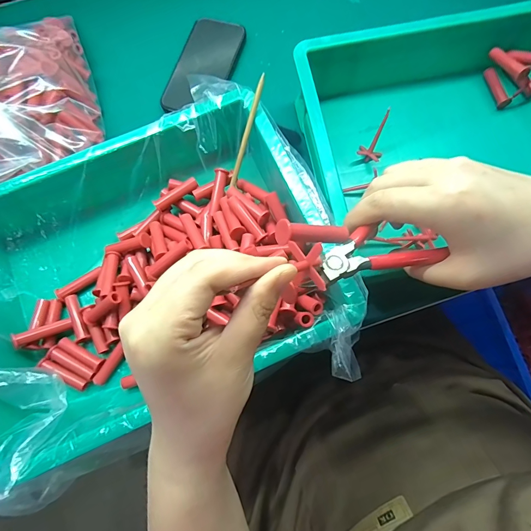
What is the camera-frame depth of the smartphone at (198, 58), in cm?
45.1
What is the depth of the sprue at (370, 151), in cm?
39.6
